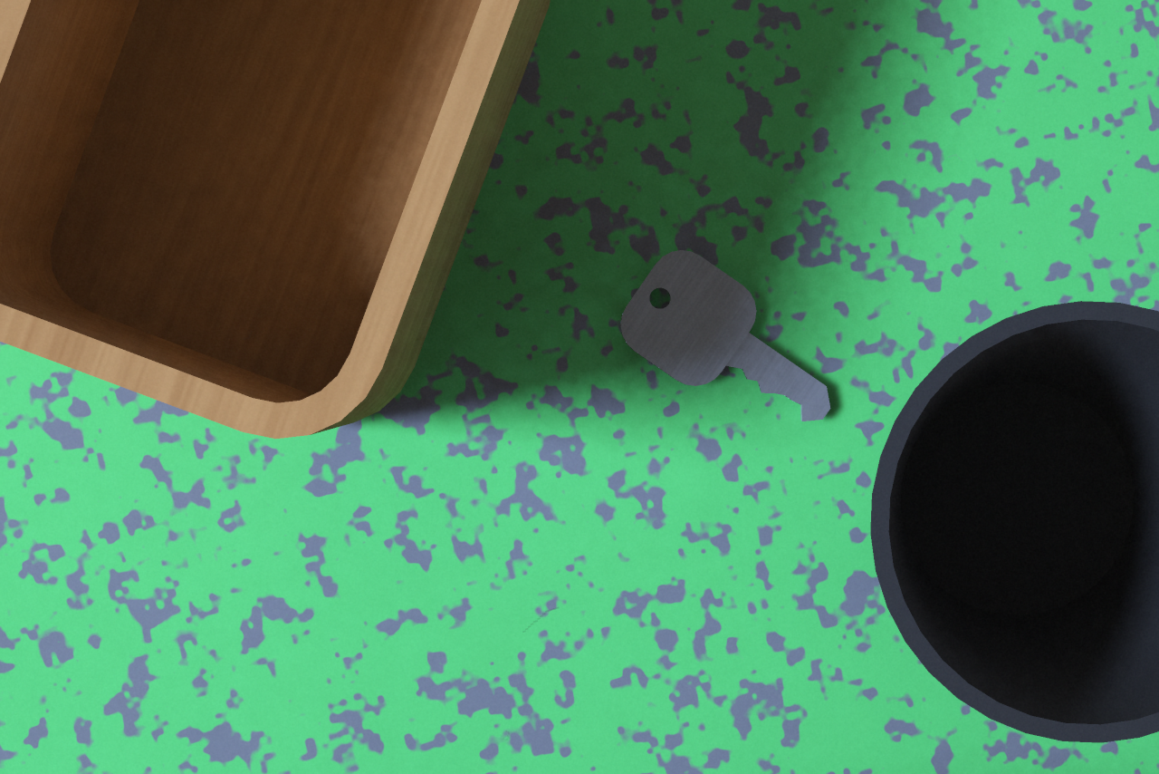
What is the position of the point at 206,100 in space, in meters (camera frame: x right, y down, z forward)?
(-0.071, -0.054, 0.515)

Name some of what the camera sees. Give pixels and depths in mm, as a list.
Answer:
- key [711,333]: 515 mm

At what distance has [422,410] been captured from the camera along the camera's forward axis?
0.52 metres

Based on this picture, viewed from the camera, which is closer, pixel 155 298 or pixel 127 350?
pixel 127 350

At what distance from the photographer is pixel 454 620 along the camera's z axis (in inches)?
20.44

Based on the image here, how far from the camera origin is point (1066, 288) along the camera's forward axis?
1.701 feet

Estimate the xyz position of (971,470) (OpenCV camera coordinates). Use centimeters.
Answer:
(7.4, 1.6, 51.5)

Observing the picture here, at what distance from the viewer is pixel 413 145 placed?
1.690ft

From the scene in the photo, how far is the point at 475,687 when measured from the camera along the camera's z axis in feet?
1.70

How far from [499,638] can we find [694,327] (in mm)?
70

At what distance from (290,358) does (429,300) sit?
4.0 centimetres

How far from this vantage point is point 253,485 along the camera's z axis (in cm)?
51.9

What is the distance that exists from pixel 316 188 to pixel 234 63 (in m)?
0.03

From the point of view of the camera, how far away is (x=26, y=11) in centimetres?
43.3

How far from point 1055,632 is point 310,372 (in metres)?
0.15

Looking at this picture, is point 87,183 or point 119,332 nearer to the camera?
point 119,332

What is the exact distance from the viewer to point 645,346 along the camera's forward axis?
51.5 centimetres

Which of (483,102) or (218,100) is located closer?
(483,102)
